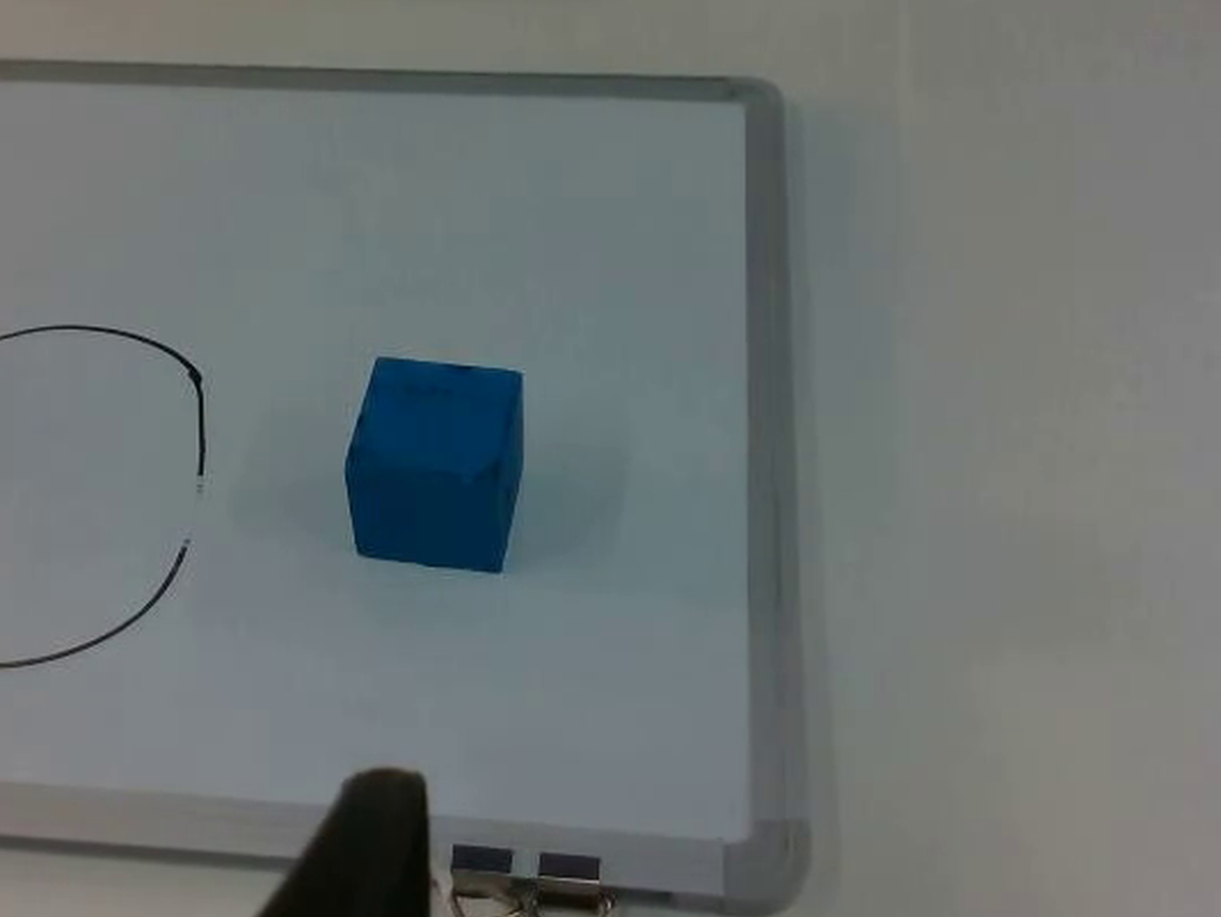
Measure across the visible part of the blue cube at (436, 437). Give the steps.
Physical span ≈ 6.7 cm
Edges: (422, 563), (445, 363)
Span in pixels = √((445 − 422)² + (563 − 363)²) = 201 px
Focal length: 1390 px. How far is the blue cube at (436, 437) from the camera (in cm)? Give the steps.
Distance = focal length × physical span / span in pixels = 1390 × 6.7 / 201 = 46.3 cm
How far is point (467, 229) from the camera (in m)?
0.58
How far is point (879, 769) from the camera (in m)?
0.42
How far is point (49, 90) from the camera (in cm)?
65.9
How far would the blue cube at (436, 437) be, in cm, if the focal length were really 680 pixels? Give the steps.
Distance = focal length × physical span / span in pixels = 680 × 6.7 / 201 = 22.7 cm
